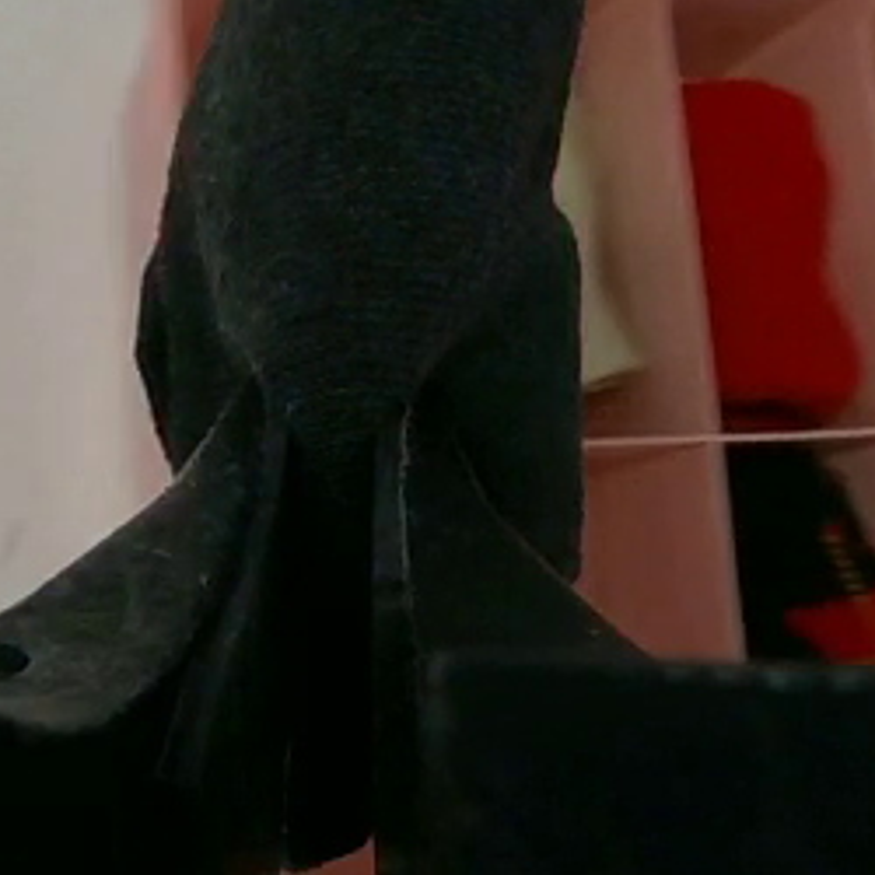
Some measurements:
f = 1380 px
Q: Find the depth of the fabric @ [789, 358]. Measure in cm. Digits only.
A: 32.7
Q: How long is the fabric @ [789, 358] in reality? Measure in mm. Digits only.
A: 88
